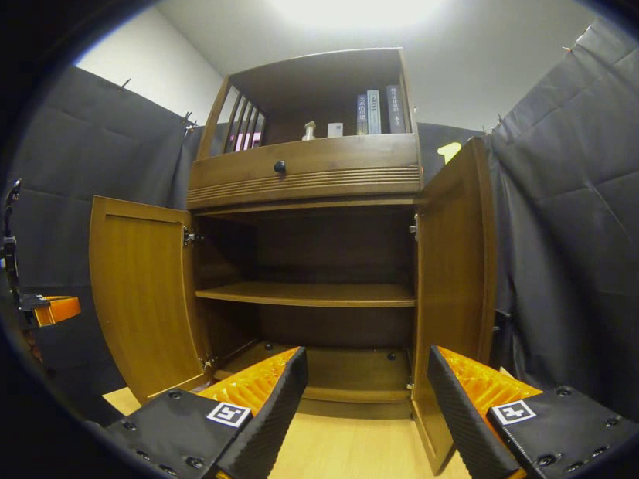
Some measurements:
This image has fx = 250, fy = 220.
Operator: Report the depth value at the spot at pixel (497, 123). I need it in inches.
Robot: 43.0
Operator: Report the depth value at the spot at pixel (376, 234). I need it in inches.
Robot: 33.0
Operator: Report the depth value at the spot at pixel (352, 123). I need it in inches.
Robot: 31.1
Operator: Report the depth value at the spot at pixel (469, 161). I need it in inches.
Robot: 7.2
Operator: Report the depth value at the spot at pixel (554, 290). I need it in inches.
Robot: 23.5
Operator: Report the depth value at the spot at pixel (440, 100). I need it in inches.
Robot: 47.6
